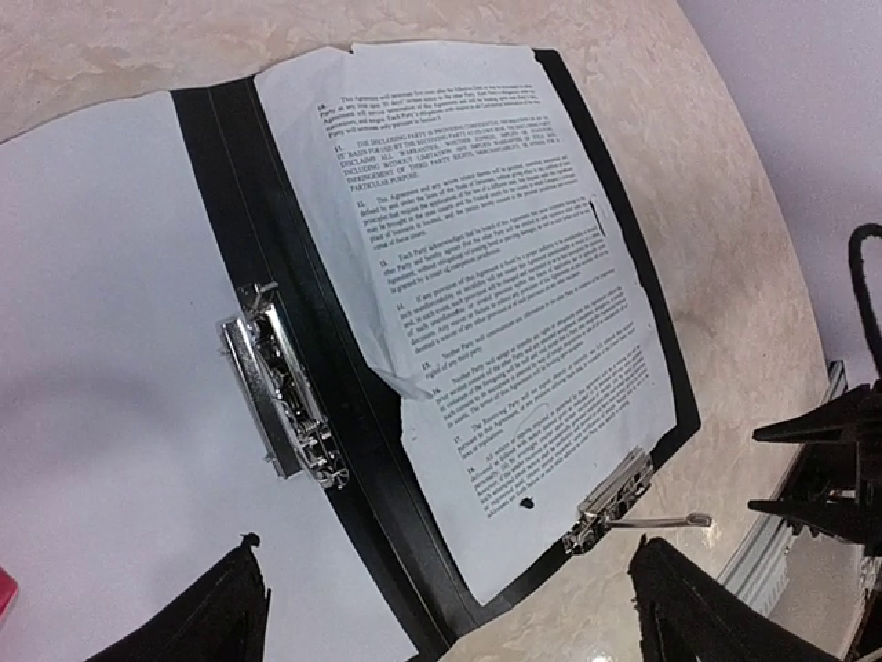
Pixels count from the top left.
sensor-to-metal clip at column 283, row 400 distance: 19.5 cm
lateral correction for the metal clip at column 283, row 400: left
